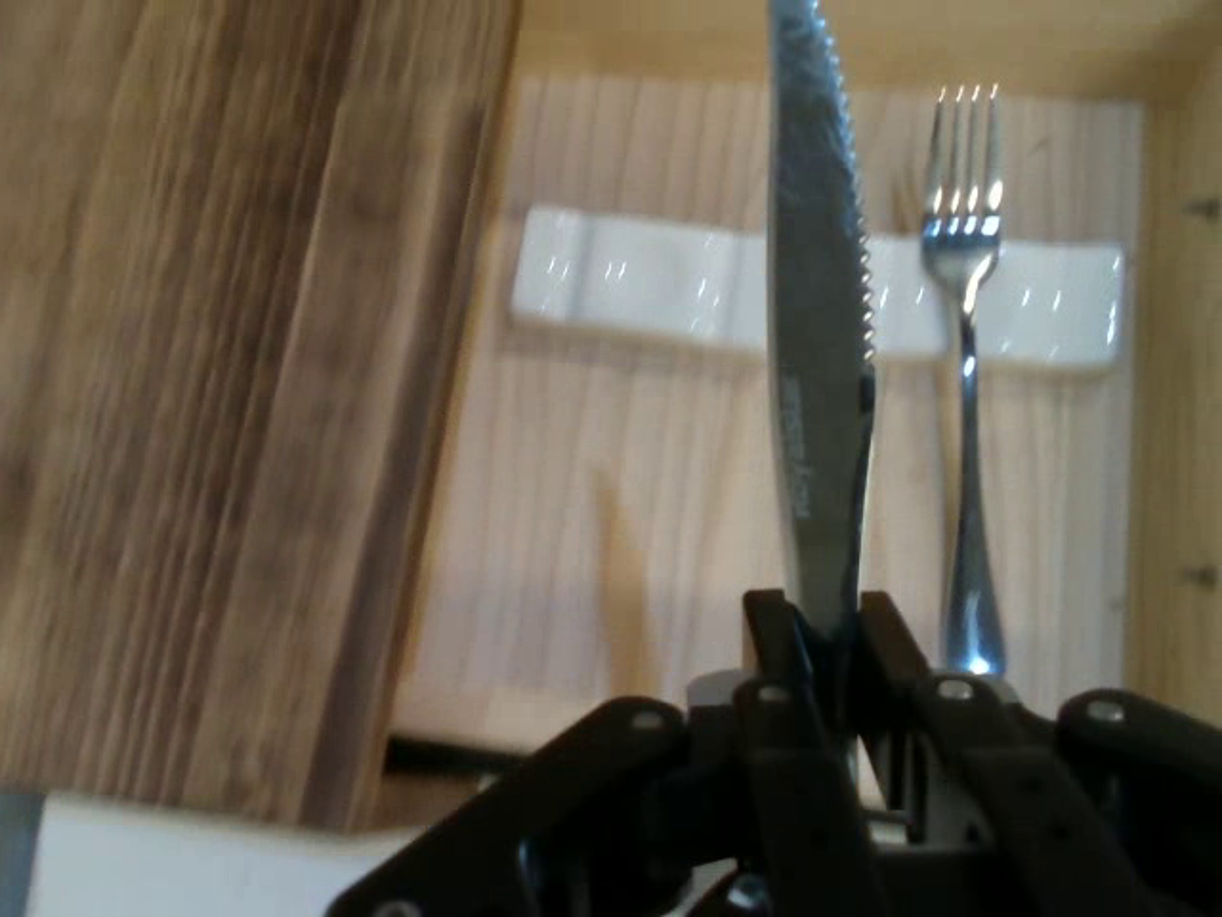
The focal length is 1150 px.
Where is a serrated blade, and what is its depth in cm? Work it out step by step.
Location: (821, 352)
Edge pixels: (770, 324), (869, 319)
Span in the image = sqrt((869 - 770)^2 + (324 - 319)^2) = 99 px
Actual span ≈ 1.3 cm
Distance from the camera = focal length * actual span / span in the image = 1150 * 1.3 / 99 = 15.1 cm
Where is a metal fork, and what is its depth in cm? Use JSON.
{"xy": [961, 230], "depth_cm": 41.7}
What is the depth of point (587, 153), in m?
0.479
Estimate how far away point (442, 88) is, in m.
0.369
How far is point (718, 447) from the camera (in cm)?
43.9
